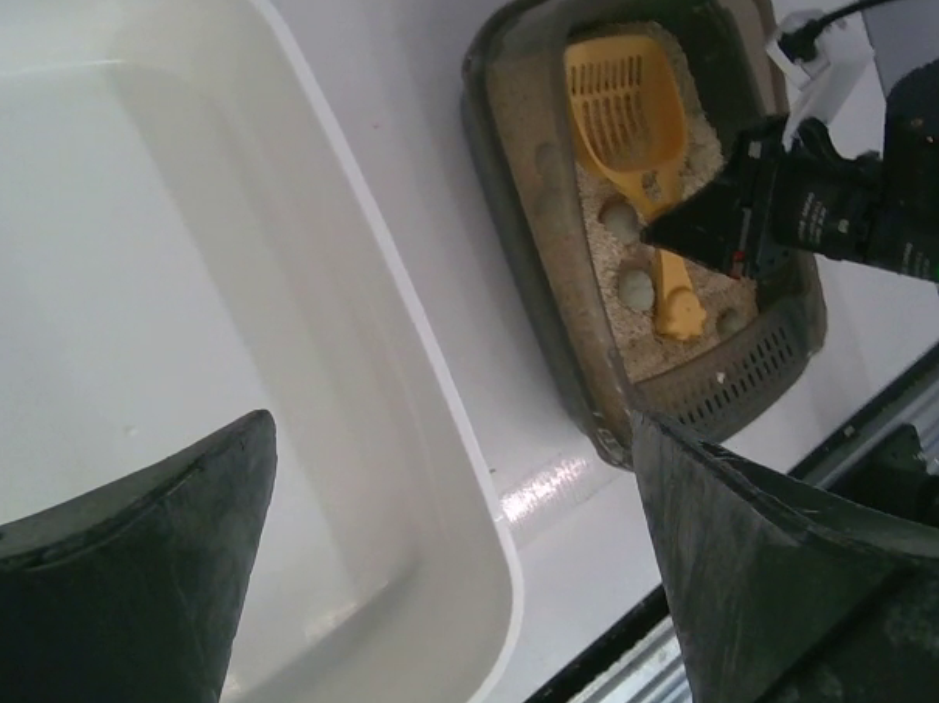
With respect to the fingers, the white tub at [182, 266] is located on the left.
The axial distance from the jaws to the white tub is 0.194 metres.
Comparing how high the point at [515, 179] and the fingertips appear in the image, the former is higher.
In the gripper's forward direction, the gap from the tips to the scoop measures 0.385 metres.
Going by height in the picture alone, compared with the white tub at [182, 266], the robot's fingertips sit lower.
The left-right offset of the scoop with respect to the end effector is 0.147 metres to the right.
